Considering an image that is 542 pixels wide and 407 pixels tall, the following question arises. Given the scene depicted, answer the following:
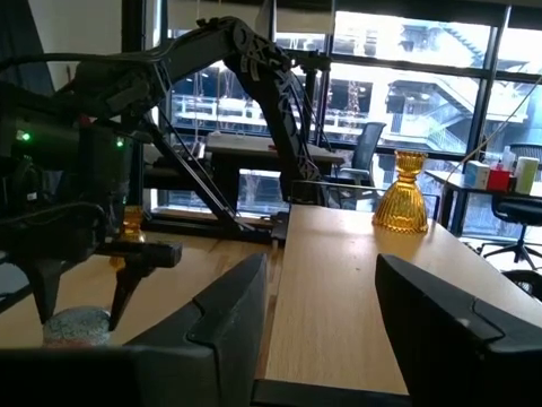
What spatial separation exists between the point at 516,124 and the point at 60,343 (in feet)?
13.317

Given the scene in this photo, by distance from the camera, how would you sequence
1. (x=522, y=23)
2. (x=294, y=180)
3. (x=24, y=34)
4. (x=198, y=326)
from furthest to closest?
1. (x=522, y=23)
2. (x=24, y=34)
3. (x=294, y=180)
4. (x=198, y=326)

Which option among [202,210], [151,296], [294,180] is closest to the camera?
[151,296]

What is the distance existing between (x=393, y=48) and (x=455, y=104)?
0.802 meters

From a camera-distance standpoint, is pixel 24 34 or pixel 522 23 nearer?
pixel 24 34

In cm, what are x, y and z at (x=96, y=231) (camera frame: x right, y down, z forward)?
(-15.8, 2.5, 34.2)

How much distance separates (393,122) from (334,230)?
3371 millimetres

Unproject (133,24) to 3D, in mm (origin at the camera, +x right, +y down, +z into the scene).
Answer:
(-256, -336, 701)

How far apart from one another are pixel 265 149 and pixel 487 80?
314.0 centimetres

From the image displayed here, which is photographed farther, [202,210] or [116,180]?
[202,210]

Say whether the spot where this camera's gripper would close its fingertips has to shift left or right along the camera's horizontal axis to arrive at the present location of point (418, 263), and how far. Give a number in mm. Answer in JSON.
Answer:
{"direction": "right", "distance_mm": 119}

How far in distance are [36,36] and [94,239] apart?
3201 millimetres

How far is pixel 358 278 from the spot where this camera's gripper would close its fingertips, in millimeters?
195

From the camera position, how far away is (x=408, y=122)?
136.68 inches

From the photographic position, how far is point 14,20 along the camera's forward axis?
2550 mm

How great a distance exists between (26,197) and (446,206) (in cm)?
284.3

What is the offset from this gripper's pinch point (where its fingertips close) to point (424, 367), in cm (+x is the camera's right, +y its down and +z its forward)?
(1.5, 1.6, -3.3)

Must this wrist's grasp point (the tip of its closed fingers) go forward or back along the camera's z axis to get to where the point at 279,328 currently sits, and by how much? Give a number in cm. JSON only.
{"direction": "forward", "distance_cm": 10.7}

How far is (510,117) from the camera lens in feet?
10.994

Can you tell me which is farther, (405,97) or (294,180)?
(405,97)

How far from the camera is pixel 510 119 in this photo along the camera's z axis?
3.365m

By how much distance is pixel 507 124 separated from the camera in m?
3.380

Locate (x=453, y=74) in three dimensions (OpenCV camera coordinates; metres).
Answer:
(1.730, -1.226, 3.359)

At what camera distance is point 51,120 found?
0.336 metres

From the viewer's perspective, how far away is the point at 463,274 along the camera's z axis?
0.313 metres

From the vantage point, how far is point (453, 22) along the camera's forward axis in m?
3.297

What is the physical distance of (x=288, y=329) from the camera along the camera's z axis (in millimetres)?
214
